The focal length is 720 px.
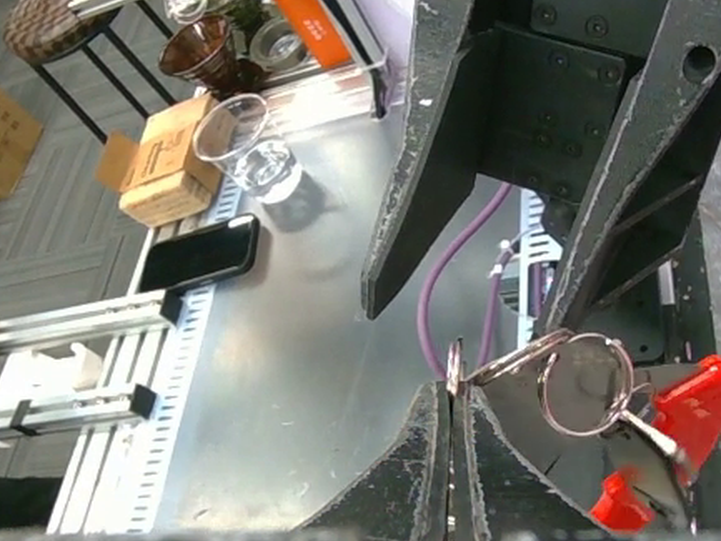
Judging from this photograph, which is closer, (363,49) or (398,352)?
(398,352)

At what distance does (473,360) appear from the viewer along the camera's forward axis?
596mm

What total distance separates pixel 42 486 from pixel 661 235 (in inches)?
40.56

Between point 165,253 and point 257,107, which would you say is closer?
point 257,107

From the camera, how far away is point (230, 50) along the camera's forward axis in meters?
0.94

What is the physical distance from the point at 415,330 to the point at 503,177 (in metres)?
0.42

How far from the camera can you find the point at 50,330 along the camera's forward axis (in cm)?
85.5

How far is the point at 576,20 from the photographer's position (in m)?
0.19

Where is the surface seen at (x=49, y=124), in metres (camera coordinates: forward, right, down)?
(3.011, -1.190, -0.562)

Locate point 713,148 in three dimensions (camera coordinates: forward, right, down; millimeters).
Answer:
(188, 97, -34)

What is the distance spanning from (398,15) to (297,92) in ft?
0.65

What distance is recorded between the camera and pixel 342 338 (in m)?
0.68

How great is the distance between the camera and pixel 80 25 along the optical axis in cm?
166.7

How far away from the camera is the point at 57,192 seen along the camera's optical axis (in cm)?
269.1

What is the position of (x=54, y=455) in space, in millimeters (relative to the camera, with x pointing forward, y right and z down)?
(1563, -628, 387)

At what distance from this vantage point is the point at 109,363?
807 mm

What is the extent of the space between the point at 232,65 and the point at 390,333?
1.517ft

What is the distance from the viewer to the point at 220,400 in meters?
0.70

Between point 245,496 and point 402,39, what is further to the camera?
point 402,39

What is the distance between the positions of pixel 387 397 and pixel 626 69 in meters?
0.46

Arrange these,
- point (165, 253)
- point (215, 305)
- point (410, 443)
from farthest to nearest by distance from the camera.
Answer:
point (165, 253)
point (215, 305)
point (410, 443)

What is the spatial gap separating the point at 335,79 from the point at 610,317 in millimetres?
497

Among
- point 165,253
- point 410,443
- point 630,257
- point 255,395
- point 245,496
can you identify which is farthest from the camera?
point 165,253
